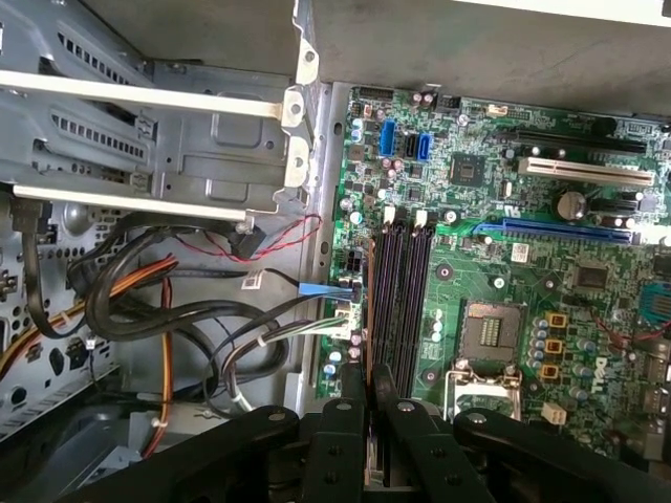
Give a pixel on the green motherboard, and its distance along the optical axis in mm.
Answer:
(587, 315), 294 mm

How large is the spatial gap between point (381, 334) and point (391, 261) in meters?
0.051

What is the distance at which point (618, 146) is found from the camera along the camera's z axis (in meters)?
0.275

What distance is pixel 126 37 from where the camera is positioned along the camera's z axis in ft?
0.782

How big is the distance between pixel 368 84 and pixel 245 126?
91 mm

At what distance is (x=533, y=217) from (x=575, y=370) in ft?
0.375

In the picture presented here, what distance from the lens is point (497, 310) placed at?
0.956 ft

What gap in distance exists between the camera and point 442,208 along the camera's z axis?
0.287 meters

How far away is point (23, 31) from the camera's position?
0.165m

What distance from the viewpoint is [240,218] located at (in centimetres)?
15.5

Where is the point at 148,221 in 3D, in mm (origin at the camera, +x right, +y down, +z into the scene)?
(-89, -16, 196)

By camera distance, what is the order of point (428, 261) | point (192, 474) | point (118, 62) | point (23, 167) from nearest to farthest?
1. point (192, 474)
2. point (23, 167)
3. point (118, 62)
4. point (428, 261)

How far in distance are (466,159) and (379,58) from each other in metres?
0.093

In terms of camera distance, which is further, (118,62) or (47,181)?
(118,62)

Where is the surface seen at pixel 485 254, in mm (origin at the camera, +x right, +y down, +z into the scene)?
(105, -1, 290)

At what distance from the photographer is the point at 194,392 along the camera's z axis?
276 millimetres

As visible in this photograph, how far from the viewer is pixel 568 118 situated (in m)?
0.283

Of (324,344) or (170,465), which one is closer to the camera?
(170,465)
